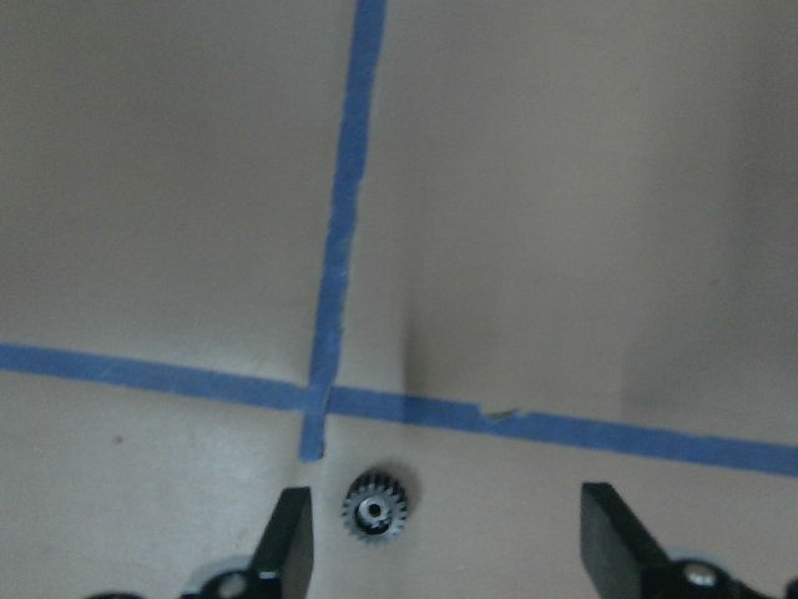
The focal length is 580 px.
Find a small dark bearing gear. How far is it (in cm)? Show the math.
Location: (375, 504)
Edges: (375, 471), (375, 542)
Apparent size = 542 − 471 = 71 px
Actual size ≈ 2.4 cm
Distance = focal length × actual size / apparent size = 580 × 2.4 / 71 = 19.6 cm
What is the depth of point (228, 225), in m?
0.20
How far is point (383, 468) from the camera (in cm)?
20.2
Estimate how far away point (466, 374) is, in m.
0.20
